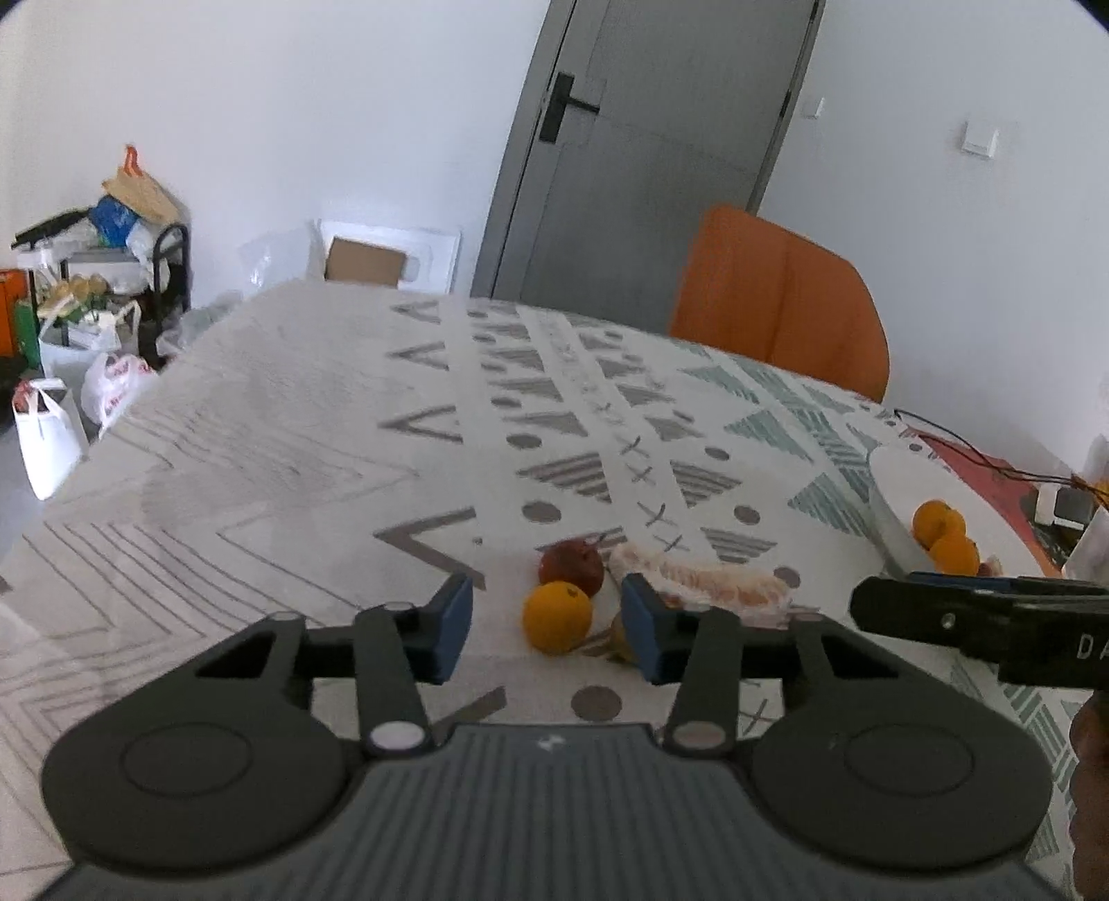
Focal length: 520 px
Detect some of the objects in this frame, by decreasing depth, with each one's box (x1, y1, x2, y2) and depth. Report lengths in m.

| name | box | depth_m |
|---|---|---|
| brown cardboard box | [324, 238, 406, 288] | 1.428 |
| gray door | [493, 0, 814, 332] | 1.349 |
| clear plastic bag | [238, 221, 325, 297] | 1.254 |
| clear plastic bag | [155, 298, 241, 358] | 1.205 |
| orange chair | [670, 206, 889, 401] | 0.745 |
| white plate | [868, 446, 1042, 576] | 0.341 |
| orange fruit | [912, 500, 953, 550] | 0.296 |
| orange fruit | [943, 507, 966, 536] | 0.284 |
| orange fruit | [929, 533, 981, 576] | 0.258 |
| brown round fruit | [539, 539, 605, 598] | 0.194 |
| brown round fruit | [609, 612, 636, 665] | 0.180 |
| orange fruit | [522, 581, 593, 655] | 0.173 |

